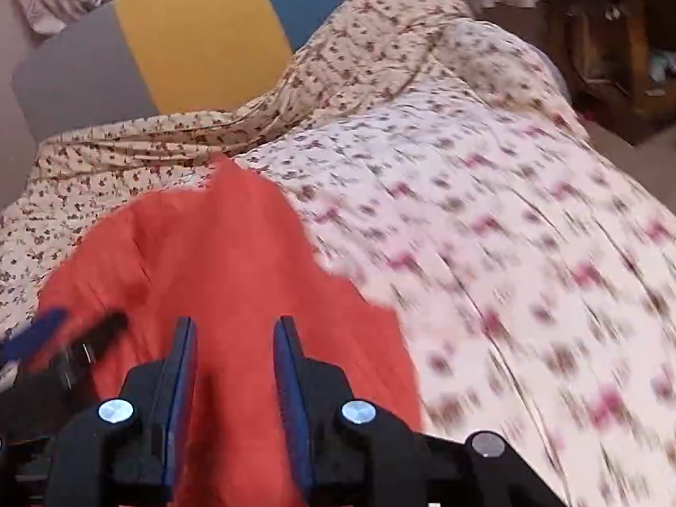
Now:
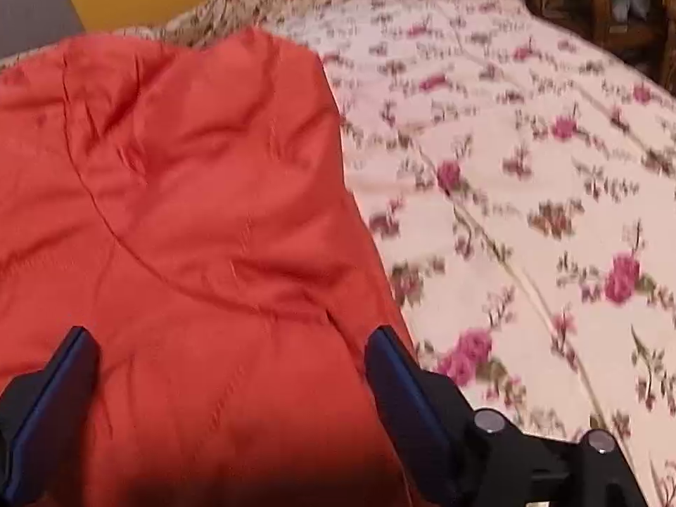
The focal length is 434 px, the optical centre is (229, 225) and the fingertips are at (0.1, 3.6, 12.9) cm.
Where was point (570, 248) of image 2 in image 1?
[572, 384]
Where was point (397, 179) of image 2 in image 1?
[455, 326]
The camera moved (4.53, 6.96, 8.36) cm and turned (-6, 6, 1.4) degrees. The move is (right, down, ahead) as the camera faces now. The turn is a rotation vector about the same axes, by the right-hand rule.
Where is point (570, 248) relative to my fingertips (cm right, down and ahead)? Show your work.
Same point in image 1: (572, 384)
Lens distortion: too large to triangulate
Depth by eye ≈ 16.7 cm
Right of the camera ≈ 17.1 cm
Down from the camera ≈ 1.2 cm
From the fingertips = (right, down, depth) - fingertips = (17.1, 1.2, 16.7) - (0.1, 3.6, 12.9) = (17.0, -2.4, 3.8) cm
Between the fingers? no
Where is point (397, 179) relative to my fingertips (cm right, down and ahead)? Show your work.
Same point in image 1: (455, 326)
Lens distortion: too large to triangulate
Depth by eye ≈ 25.3 cm
Right of the camera ≈ 10.4 cm
Down from the camera ≈ -2.8 cm
From the fingertips = (right, down, depth) - fingertips = (10.4, -2.8, 25.3) - (0.1, 3.6, 12.9) = (10.3, -6.4, 12.4) cm
Between the fingers? no
